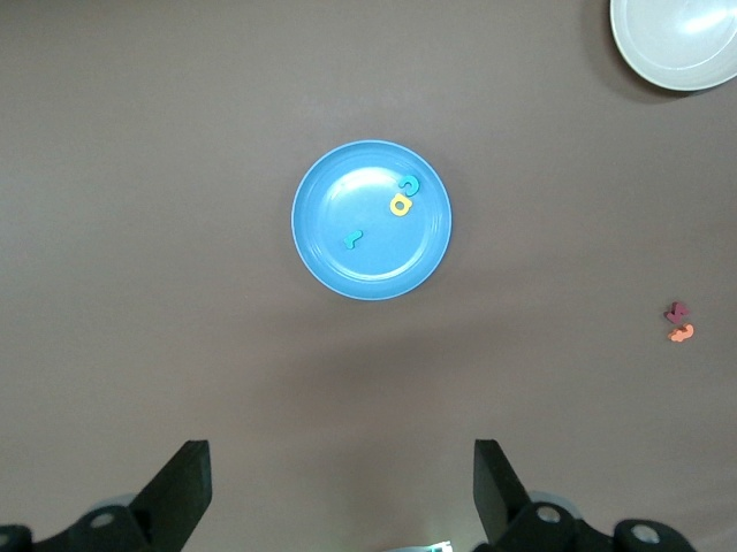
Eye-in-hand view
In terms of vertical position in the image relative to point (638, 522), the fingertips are further up.
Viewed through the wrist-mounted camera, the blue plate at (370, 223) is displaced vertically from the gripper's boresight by 99 millimetres up.
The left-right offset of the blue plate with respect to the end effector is 7 millimetres to the right.
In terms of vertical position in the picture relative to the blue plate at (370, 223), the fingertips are further down.
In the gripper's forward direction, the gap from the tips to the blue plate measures 413 millimetres.
